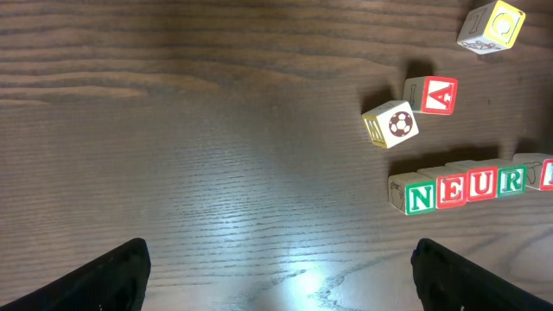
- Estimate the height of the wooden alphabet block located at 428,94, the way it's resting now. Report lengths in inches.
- It stands 1.2 inches high.
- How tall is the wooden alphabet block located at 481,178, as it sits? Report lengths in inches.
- Its top is 1.2 inches up.
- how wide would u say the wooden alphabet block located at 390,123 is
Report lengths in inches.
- Around 1.5 inches, I'd say.
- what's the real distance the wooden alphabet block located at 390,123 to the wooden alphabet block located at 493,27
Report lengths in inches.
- They're about 4.6 inches apart.
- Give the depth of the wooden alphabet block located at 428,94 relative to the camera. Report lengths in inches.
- Around 9.1 inches.
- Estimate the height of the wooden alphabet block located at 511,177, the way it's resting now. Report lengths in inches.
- I'd say 1.3 inches.
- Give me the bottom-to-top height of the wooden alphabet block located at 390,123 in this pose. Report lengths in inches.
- It stands 1.2 inches high.
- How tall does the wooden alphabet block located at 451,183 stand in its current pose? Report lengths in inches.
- It's 1.2 inches tall.
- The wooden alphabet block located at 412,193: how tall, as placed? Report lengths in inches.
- It stands 1.2 inches high.
